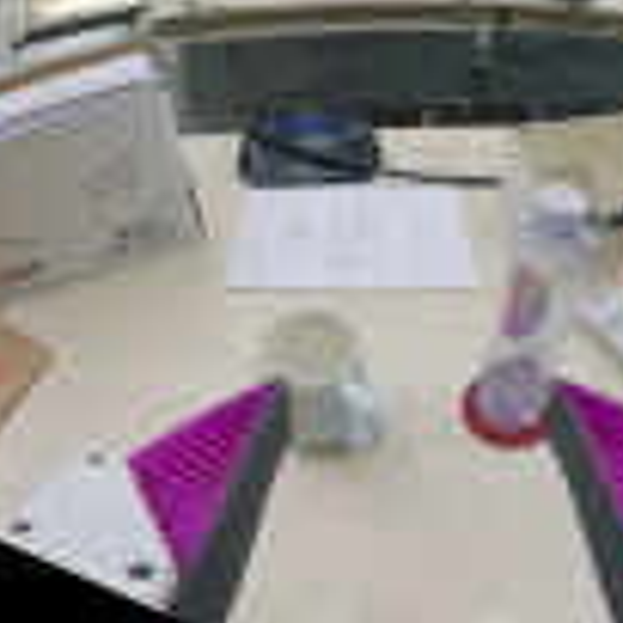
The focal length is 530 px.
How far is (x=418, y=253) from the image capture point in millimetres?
629

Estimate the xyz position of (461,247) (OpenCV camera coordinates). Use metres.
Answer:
(0.181, -0.076, 0.629)

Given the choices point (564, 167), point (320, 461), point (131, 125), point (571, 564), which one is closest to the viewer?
point (571, 564)

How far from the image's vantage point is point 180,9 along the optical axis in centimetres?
162.5

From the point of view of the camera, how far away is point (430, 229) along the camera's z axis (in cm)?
66.0

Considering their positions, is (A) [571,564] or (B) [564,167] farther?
(B) [564,167]

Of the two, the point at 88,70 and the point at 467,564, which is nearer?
the point at 467,564

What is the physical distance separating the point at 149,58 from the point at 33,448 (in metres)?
0.50

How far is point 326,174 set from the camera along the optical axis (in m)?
0.75

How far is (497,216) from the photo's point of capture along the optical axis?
26.26 inches

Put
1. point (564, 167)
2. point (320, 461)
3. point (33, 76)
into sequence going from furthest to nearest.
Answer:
point (33, 76) → point (564, 167) → point (320, 461)

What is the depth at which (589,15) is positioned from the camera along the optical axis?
4.823 feet

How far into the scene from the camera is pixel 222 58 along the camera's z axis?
1832 millimetres

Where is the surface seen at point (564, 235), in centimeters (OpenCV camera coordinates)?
(15.2, -4.2, 29.5)

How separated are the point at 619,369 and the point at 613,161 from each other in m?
0.30

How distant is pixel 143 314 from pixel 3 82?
0.41 m

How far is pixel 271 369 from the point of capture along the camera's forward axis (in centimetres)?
42.7

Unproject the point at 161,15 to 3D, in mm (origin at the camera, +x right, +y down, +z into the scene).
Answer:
(-574, -981, 1613)

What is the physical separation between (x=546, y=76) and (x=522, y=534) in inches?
79.80

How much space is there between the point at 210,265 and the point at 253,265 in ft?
0.18

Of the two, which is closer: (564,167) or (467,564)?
(467,564)

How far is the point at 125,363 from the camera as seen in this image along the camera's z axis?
547mm

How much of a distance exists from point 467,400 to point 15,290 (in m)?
0.54
